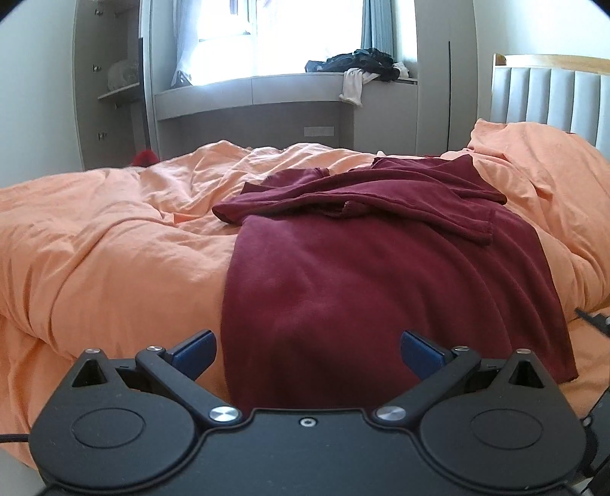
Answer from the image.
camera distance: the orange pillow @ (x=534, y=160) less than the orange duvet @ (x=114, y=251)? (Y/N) N.
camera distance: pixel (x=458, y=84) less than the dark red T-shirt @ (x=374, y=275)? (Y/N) N.
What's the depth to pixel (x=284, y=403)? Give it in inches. 7.7 in.
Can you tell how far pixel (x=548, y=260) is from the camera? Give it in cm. 28.8 cm.
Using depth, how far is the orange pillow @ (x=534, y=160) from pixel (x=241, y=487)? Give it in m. 0.833 m.
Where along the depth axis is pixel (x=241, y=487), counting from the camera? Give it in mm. 42 mm.
